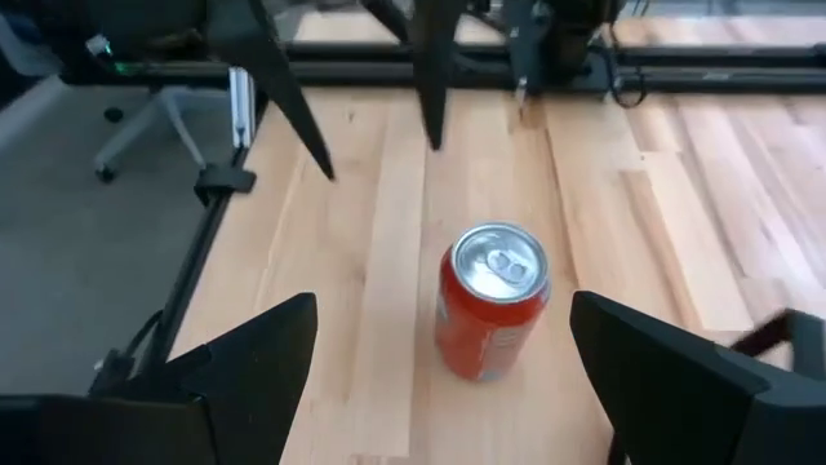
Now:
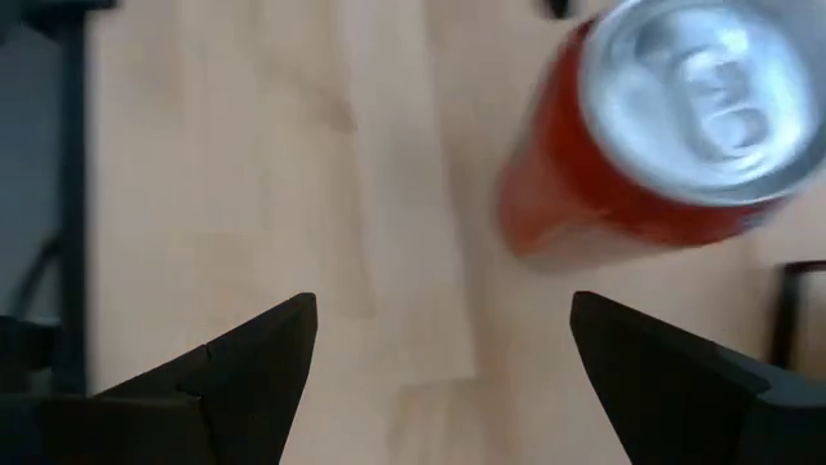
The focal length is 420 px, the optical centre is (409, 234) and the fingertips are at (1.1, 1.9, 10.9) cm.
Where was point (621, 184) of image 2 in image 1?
[480, 302]
